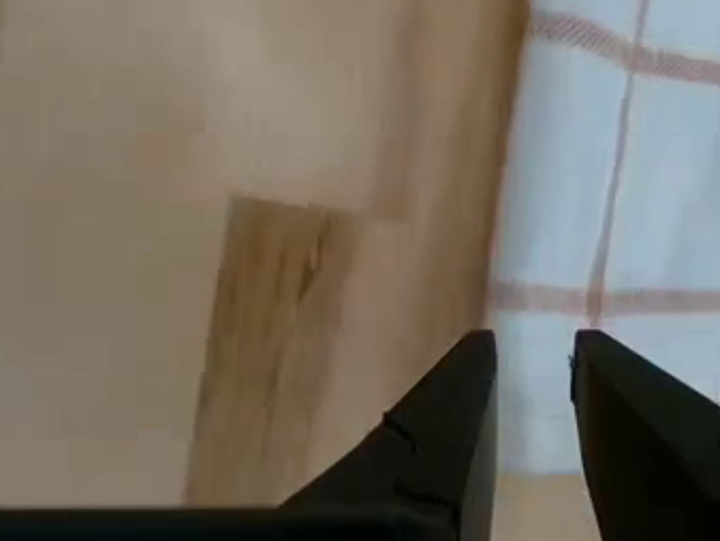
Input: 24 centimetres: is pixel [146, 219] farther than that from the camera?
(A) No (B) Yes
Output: (A) No
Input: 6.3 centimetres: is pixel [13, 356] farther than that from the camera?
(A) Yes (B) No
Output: (A) Yes
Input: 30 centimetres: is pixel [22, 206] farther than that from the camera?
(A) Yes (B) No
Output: (B) No
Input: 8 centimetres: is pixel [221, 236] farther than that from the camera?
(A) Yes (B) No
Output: (A) Yes
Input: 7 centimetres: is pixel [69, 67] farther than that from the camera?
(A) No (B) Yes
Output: (B) Yes
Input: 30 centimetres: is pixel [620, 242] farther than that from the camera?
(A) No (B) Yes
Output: (A) No
